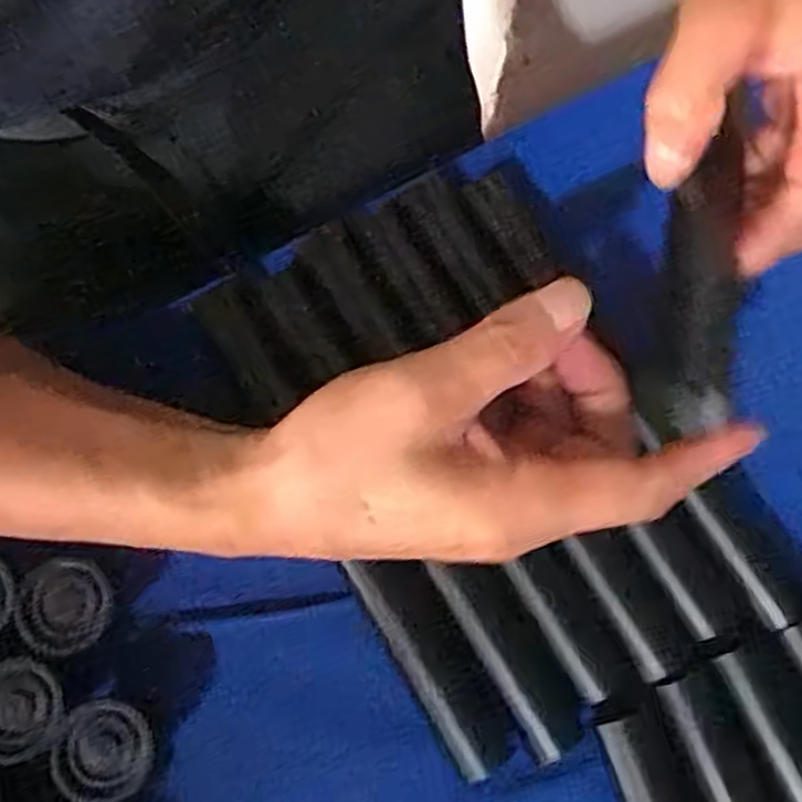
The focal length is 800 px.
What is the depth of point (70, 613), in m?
0.295
